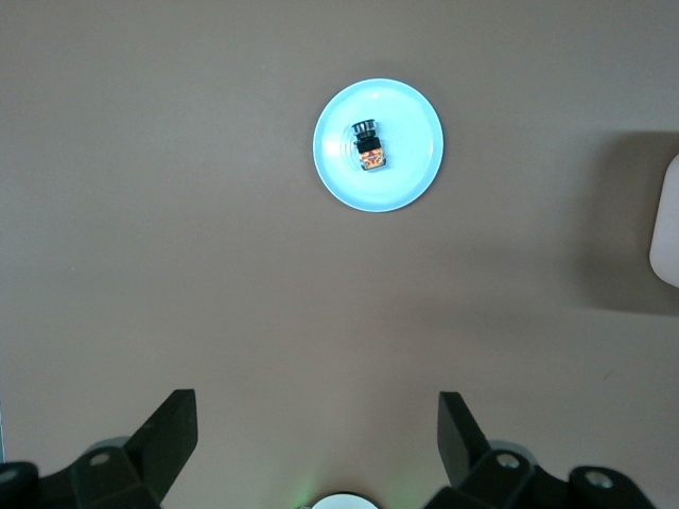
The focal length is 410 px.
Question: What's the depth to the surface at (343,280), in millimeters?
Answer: 646 mm

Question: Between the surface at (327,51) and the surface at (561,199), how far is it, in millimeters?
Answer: 400 mm

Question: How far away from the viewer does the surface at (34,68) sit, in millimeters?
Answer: 639 mm

